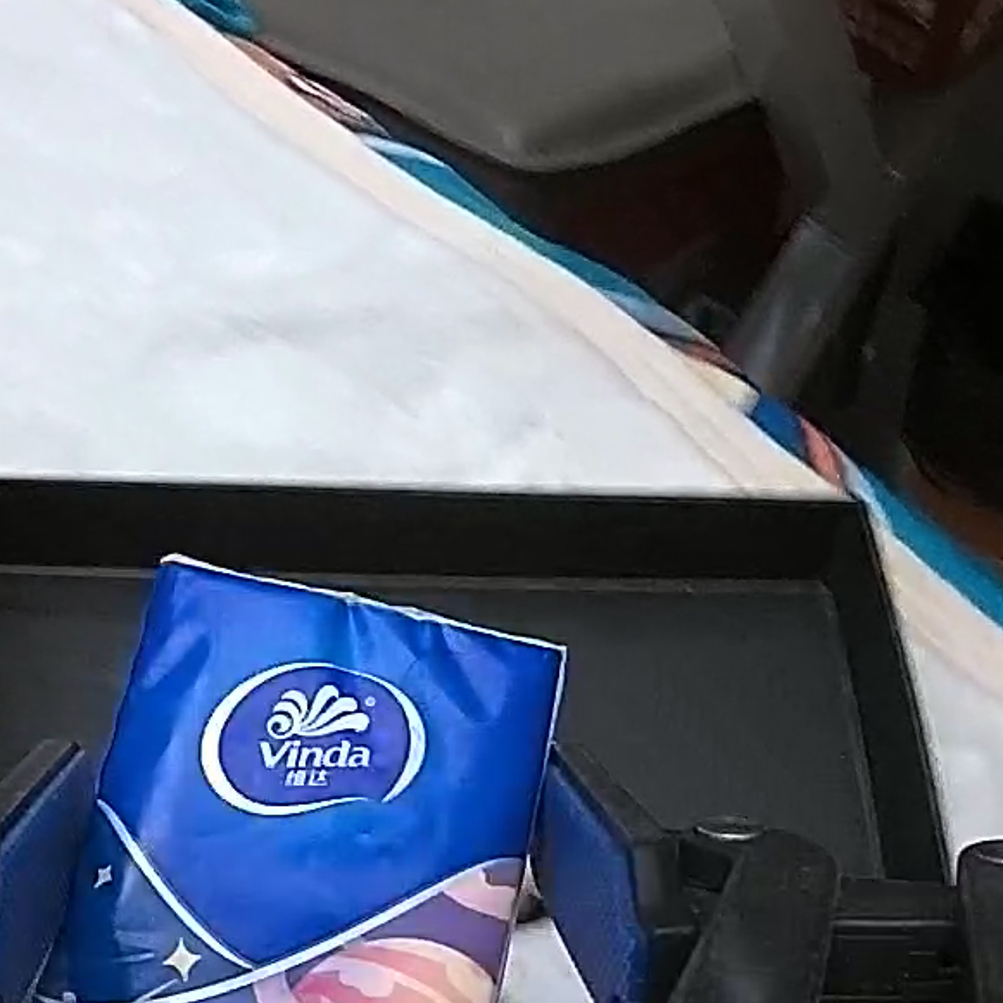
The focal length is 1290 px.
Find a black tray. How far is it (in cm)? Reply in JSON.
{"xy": [732, 643], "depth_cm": 31.8}
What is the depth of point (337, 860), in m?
0.121
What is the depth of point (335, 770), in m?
0.125
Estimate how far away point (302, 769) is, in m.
0.126
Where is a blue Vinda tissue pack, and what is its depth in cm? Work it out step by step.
Pixel: (292, 900)
Edges: (87, 835), (508, 927)
Apparent size = sqrt((508 - 87)^2 + (927 - 835)^2) = 431 px
Actual size: about 4.3 cm
Depth = focal length * actual size / apparent size = 1290 * 4.3 / 431 = 12.9 cm
